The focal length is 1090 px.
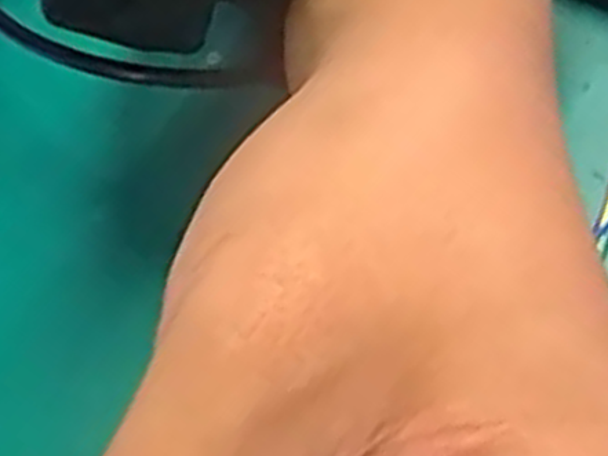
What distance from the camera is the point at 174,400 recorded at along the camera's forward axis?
135mm

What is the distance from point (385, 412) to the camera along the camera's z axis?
137 millimetres

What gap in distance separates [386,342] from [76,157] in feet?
0.436

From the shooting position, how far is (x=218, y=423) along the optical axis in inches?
5.21

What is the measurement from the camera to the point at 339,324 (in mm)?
136

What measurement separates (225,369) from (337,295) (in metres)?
0.016

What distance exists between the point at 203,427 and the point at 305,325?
16mm

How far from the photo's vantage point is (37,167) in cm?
25.2

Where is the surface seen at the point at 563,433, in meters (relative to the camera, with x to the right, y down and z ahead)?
(0.032, 0.025, 0.133)

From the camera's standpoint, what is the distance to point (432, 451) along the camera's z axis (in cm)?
13.7

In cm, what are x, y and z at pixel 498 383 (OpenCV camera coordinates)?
(2.4, 1.9, 13.7)

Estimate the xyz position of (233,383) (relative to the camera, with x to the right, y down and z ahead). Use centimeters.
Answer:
(-0.8, 1.8, 13.3)

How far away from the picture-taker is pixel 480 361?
13.8cm

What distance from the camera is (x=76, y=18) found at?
0.616 feet

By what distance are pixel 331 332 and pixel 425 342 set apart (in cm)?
1.2

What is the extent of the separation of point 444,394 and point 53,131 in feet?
0.473

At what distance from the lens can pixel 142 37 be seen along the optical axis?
19.4cm
